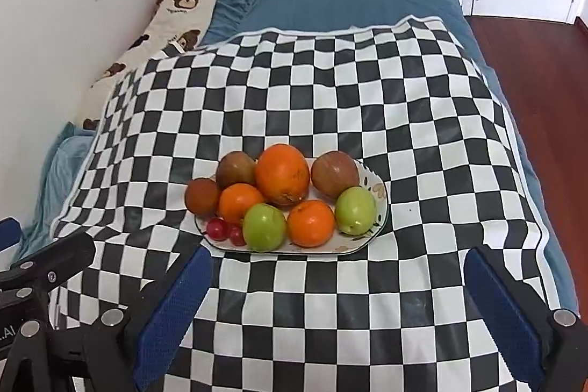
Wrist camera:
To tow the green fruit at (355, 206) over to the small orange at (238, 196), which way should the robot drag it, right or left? left
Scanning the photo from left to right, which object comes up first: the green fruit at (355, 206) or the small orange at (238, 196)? the small orange
